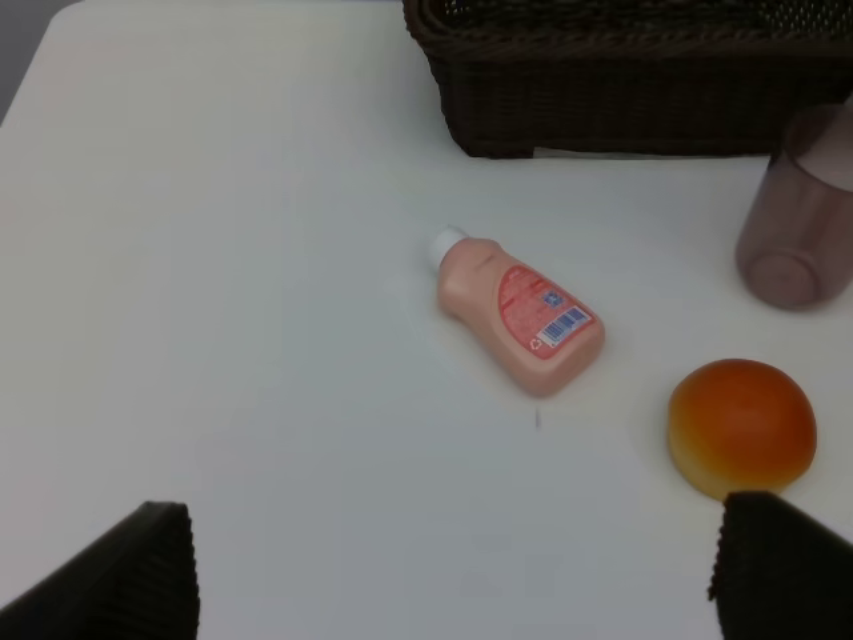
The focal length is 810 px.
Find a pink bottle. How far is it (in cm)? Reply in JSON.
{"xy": [519, 308], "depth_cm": 41.8}
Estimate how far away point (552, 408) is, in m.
0.418
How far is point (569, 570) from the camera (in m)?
0.368
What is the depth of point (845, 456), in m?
0.401
